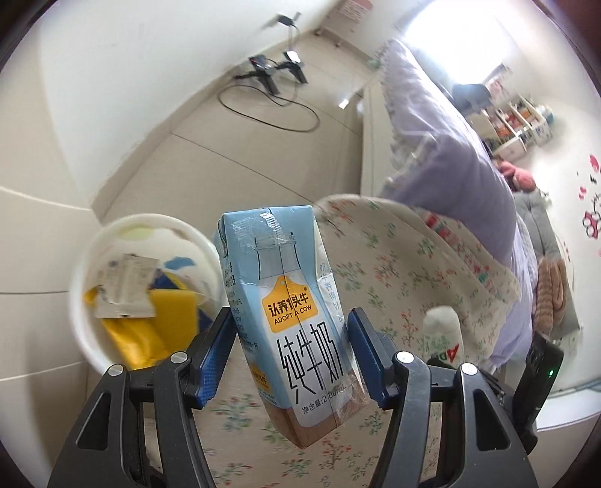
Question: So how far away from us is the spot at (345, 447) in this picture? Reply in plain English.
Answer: The depth at the spot at (345, 447) is 21.9 centimetres.

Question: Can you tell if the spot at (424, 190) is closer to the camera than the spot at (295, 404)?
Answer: No.

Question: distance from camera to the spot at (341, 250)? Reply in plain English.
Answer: Relative to the camera, the spot at (341, 250) sits at a depth of 30.8 centimetres.

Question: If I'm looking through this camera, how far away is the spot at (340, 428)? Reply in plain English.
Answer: Seen from the camera, the spot at (340, 428) lies at a depth of 22.6 centimetres.

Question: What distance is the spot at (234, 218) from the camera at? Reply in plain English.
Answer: The range from the camera to the spot at (234, 218) is 9.9 centimetres.

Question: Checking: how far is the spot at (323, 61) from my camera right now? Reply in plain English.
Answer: From where the picture was taken, the spot at (323, 61) is about 137.6 centimetres away.

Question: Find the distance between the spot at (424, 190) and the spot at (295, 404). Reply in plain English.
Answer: Straight-line distance, the spot at (424, 190) to the spot at (295, 404): 32.4 centimetres.

